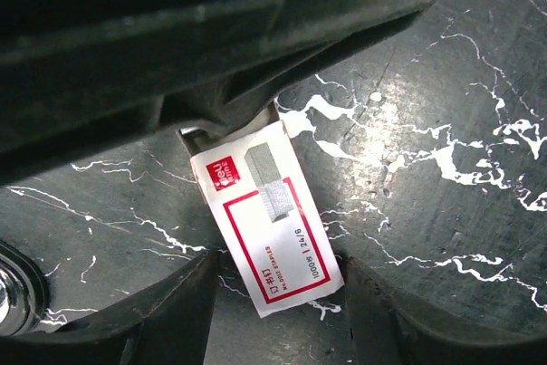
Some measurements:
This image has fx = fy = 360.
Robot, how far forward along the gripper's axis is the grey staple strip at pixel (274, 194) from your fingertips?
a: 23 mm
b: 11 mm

b: 11 mm

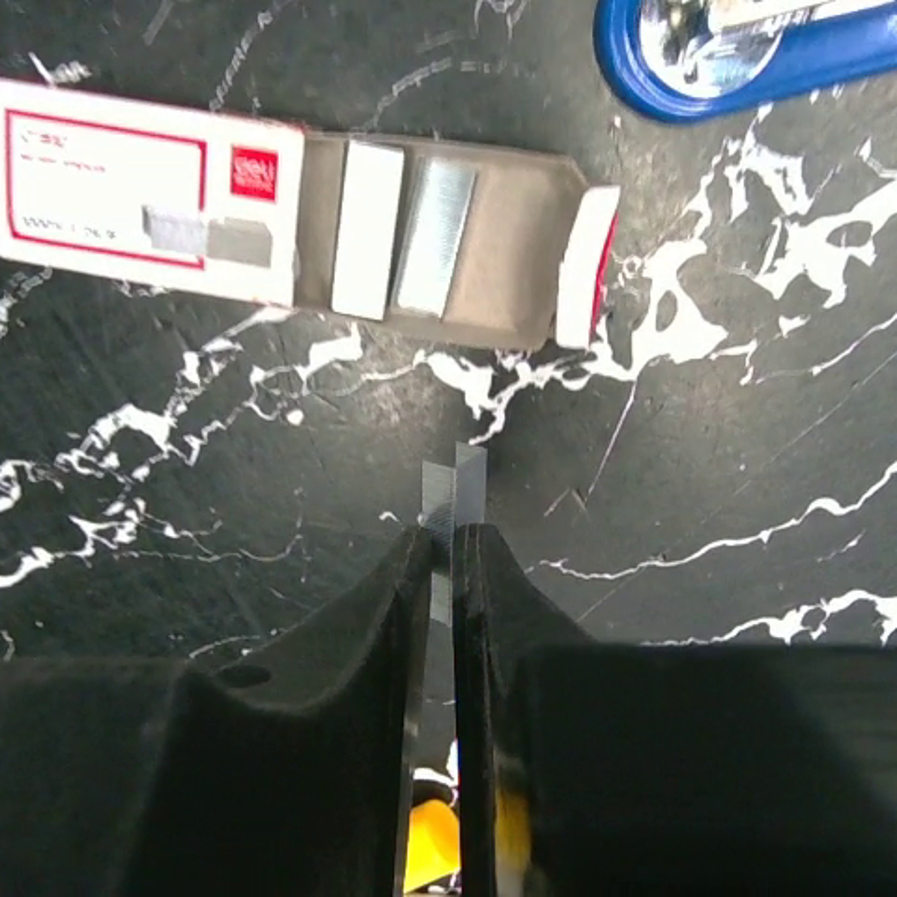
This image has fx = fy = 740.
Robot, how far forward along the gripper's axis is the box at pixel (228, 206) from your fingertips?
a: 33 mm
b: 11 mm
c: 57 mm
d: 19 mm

c: 57 mm

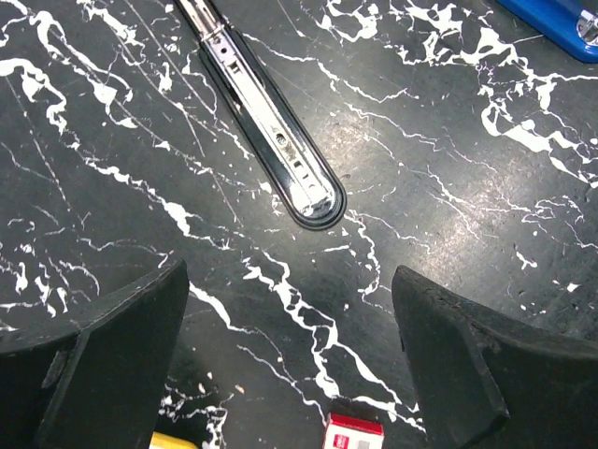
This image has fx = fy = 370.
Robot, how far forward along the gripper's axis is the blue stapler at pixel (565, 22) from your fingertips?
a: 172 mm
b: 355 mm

a: 172 mm

